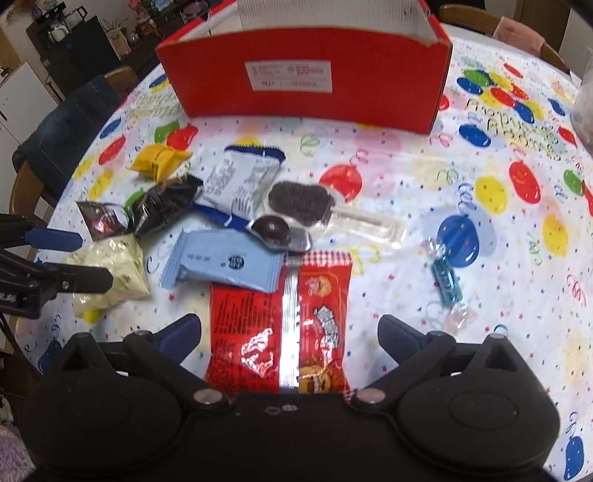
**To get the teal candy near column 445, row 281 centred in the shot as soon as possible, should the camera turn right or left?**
Right

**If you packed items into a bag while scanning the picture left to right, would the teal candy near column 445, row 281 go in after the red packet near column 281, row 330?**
Yes

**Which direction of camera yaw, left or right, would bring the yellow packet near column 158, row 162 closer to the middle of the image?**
Left

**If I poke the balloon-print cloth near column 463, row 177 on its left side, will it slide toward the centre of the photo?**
No

